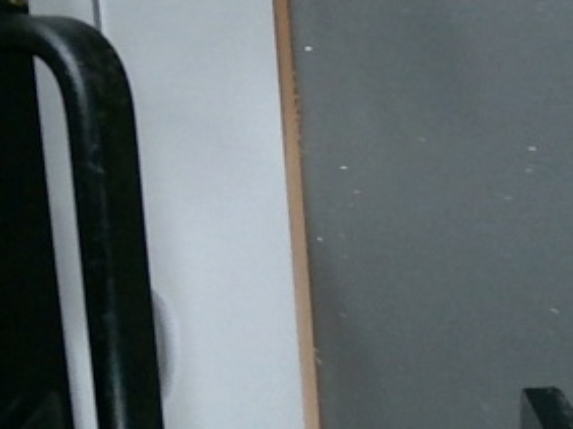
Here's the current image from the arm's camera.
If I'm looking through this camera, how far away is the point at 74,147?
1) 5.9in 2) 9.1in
1

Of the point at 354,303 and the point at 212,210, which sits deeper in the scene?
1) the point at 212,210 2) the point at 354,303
2

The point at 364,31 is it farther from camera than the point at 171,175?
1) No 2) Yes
2

